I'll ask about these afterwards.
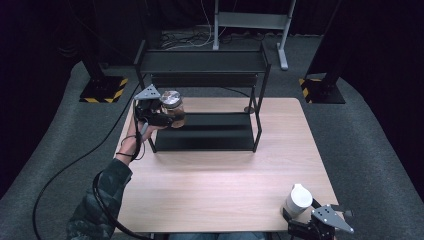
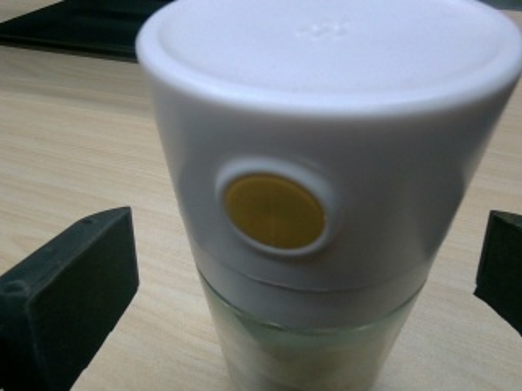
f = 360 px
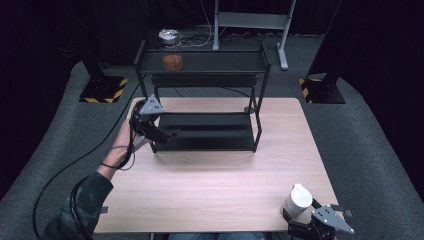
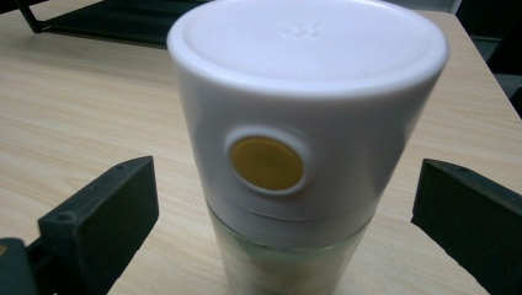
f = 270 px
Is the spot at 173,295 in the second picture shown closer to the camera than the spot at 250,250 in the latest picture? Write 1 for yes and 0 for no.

0

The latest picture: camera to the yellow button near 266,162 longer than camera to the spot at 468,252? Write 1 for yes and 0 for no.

0

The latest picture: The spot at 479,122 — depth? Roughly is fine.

Around 24 cm

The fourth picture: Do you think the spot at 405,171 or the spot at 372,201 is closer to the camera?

The spot at 372,201

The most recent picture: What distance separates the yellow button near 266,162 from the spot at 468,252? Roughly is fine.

Around 6 cm

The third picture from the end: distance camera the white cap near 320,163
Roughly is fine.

Around 4 cm

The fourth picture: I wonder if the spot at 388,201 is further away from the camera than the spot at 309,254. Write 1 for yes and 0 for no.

1

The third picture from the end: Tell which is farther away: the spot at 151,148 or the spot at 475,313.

The spot at 151,148

